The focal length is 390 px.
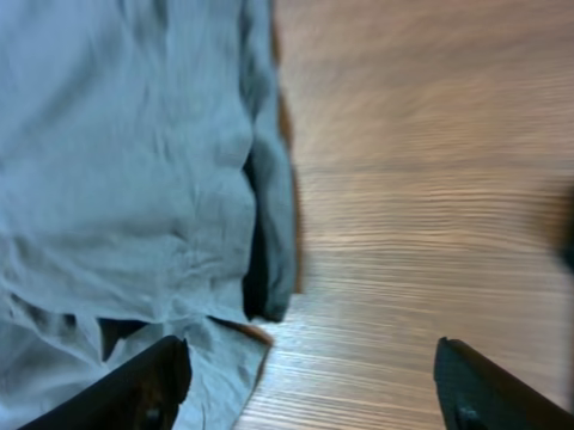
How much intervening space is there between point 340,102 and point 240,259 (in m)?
0.129

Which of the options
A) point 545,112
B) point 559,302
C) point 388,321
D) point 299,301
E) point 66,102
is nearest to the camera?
point 545,112

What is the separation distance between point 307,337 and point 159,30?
23.3 cm

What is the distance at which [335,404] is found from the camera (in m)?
0.288

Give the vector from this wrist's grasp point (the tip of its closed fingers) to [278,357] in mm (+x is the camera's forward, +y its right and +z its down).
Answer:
(201, -12, 74)

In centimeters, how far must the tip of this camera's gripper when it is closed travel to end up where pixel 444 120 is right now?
16.4

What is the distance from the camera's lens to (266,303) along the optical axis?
286 millimetres

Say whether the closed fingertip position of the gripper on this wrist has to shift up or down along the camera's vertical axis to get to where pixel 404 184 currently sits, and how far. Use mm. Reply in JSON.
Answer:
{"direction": "up", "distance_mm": 53}

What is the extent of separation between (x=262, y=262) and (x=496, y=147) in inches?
6.52

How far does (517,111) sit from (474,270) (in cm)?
9.3

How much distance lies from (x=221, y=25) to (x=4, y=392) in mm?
409

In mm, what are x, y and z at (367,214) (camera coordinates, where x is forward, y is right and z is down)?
(239, 51, 0)

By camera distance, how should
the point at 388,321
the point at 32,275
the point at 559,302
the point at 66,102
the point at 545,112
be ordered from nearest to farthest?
the point at 545,112
the point at 559,302
the point at 388,321
the point at 66,102
the point at 32,275

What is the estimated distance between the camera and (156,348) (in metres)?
0.084

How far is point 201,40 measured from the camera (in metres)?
0.249

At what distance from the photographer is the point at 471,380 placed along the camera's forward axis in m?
0.073

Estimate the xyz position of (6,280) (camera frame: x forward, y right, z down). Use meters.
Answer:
(0.380, -0.262, 0.061)

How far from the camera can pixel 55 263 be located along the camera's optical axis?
353 millimetres

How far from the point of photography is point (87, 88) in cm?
29.2

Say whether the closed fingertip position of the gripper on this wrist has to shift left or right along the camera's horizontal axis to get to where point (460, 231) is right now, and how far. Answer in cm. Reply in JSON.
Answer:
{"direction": "right", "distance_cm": 9.6}

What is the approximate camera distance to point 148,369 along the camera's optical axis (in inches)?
2.97

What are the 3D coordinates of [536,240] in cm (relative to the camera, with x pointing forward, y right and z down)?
(20.7, 13.9, 1.4)

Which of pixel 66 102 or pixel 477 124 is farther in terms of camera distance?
pixel 66 102

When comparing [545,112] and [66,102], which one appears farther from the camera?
[66,102]

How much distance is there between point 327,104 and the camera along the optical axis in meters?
0.230

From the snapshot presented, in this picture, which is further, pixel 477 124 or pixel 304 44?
pixel 304 44

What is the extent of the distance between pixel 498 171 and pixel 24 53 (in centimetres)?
34.6
